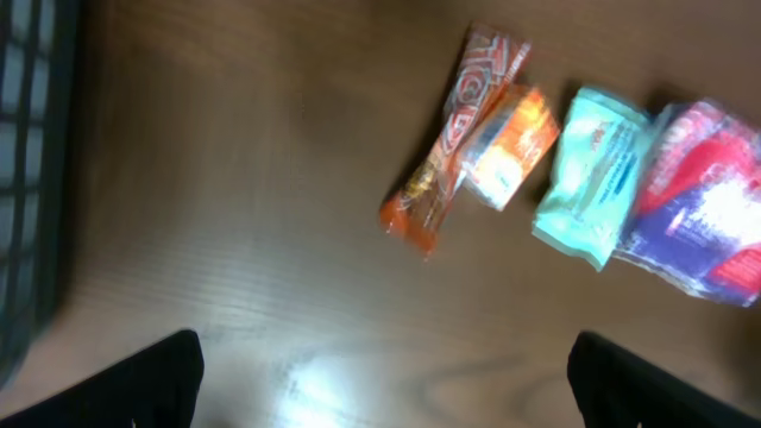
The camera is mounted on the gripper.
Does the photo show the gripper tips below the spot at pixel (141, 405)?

no

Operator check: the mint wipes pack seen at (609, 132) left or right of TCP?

right

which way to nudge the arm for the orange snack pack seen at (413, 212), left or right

right

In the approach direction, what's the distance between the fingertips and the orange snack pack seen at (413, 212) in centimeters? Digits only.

18.2

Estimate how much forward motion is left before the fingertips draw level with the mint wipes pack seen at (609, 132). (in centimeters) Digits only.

21.4

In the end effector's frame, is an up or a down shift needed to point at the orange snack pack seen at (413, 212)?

down

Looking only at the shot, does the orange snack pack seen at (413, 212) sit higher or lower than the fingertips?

higher

